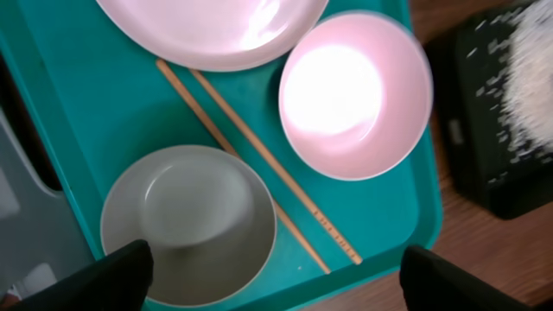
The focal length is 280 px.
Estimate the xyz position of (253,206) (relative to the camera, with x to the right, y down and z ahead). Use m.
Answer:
(-0.020, 0.042, 0.235)

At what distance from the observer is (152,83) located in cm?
22.2

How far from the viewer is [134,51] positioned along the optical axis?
0.707 feet

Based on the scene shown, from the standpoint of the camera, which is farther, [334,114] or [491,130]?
[491,130]

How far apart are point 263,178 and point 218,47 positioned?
4.53 inches

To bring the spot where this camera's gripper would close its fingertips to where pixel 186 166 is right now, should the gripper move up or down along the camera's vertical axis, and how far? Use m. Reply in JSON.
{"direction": "up", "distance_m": 0.026}

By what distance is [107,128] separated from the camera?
0.221 meters

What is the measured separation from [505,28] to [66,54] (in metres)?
0.386

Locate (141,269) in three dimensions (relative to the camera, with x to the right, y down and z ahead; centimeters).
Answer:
(-4.3, 3.6, 8.8)

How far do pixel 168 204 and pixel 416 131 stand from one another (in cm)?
21.0

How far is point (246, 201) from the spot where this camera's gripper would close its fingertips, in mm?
148

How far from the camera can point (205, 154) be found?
225 millimetres

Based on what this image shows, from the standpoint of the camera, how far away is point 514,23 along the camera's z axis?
270 mm

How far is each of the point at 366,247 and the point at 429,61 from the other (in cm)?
18.7

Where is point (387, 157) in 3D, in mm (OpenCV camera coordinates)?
(88, 1, 224)

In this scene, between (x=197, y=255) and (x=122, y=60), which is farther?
(x=197, y=255)

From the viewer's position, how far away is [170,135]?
0.230 metres

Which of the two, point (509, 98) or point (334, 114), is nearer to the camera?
point (334, 114)

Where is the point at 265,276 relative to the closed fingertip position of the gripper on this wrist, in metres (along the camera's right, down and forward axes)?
(-0.010, 0.079, 0.169)

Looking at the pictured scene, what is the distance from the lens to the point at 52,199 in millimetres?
199

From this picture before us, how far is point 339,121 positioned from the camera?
0.241m

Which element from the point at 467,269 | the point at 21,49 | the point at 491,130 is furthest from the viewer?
the point at 467,269

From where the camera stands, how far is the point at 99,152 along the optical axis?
22.2 centimetres

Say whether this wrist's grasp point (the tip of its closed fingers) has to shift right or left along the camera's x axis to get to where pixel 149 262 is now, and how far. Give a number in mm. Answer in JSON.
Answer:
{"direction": "left", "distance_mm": 42}

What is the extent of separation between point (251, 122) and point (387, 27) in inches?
4.98

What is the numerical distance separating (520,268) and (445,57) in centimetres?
26.8

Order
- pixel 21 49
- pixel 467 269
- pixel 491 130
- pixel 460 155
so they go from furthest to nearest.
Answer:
pixel 467 269 → pixel 491 130 → pixel 460 155 → pixel 21 49
